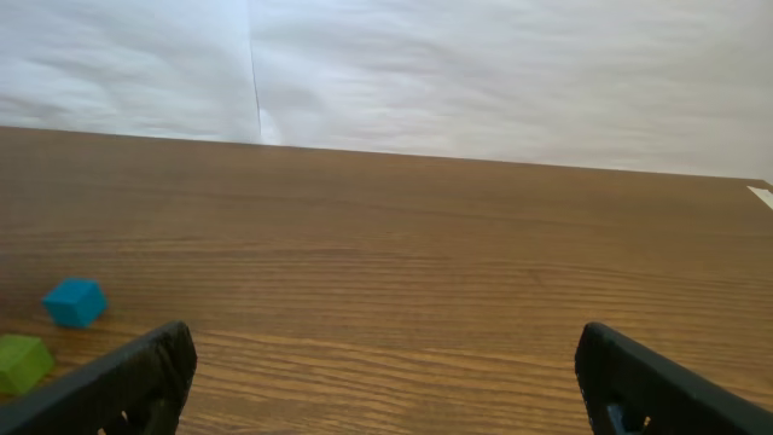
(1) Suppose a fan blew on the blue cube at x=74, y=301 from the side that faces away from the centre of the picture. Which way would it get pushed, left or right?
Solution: right
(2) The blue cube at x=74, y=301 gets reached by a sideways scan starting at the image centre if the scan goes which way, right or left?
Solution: left
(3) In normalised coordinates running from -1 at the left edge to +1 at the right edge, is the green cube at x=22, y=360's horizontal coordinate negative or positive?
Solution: negative
